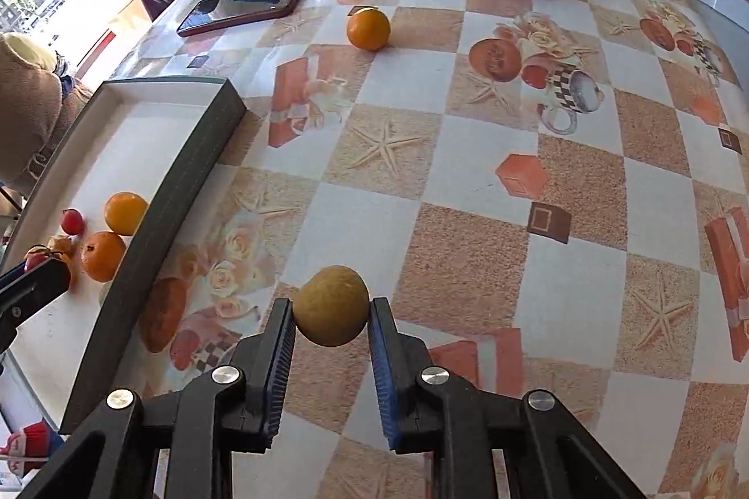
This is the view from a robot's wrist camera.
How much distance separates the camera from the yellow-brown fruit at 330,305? around 10.7 cm
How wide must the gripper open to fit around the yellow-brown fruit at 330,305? around 2.7 cm
